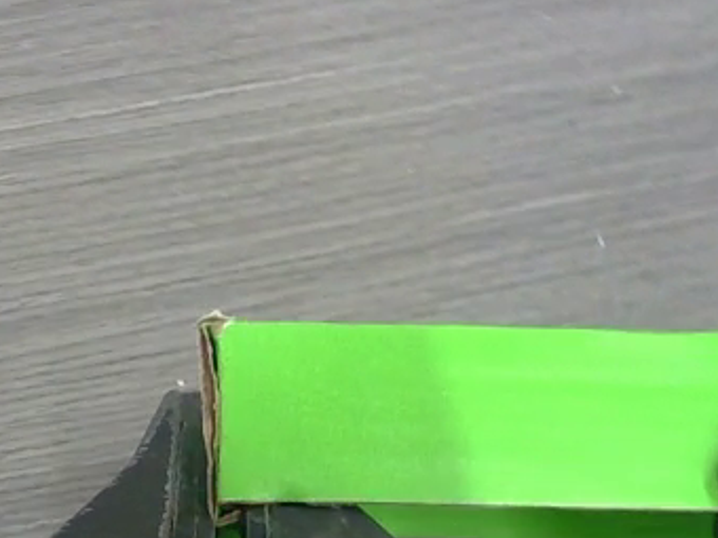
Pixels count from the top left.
In the real scene, the point at (634, 186) and the point at (376, 448) are separated by 14.4 cm, point to point.
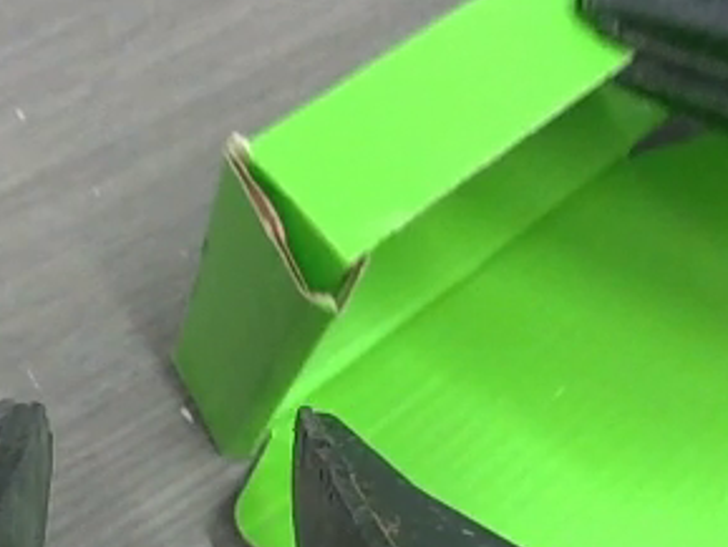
In the real scene, the point at (122, 540) and the point at (283, 298) are separated by 7.1 cm, point to point.
